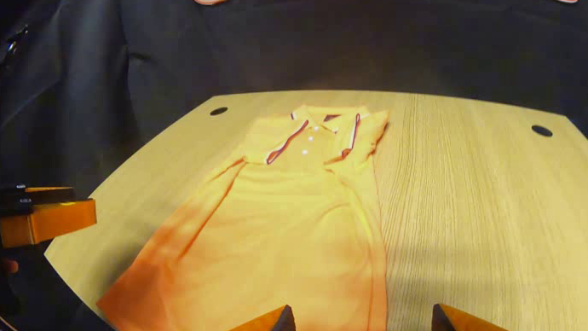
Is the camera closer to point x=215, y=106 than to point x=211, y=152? No
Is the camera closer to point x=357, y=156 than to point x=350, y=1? Yes
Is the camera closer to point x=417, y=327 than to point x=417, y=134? Yes
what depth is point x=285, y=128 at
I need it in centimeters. 56.9 centimeters from the camera.
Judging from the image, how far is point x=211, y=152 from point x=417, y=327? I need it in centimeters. I'd say 50.6 centimeters.
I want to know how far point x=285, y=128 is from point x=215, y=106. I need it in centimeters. That's roughly 40.4 centimeters.
